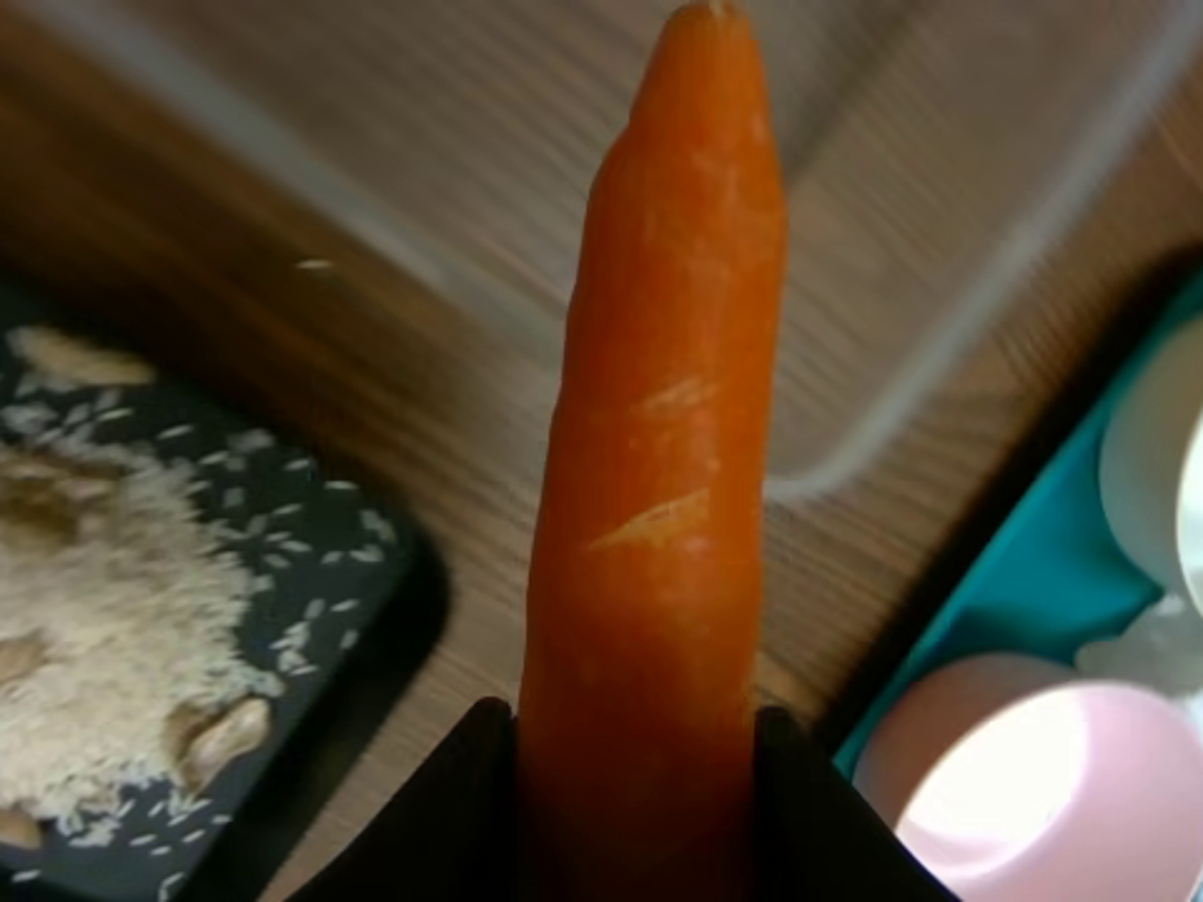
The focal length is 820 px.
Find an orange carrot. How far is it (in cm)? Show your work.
Location: (647, 534)
Edge pixels: (550, 444), (762, 457)
Size in pixels = √((762 - 550)² + (457 - 444)²) = 212 px
Actual size ≈ 2.2 cm
Distance = focal length × actual size / size in pixels = 820 × 2.2 / 212 = 8.5 cm
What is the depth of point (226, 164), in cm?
20.1
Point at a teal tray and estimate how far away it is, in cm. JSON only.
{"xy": [1048, 592], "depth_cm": 28.8}
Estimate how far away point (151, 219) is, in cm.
20.0
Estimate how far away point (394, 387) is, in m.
0.22
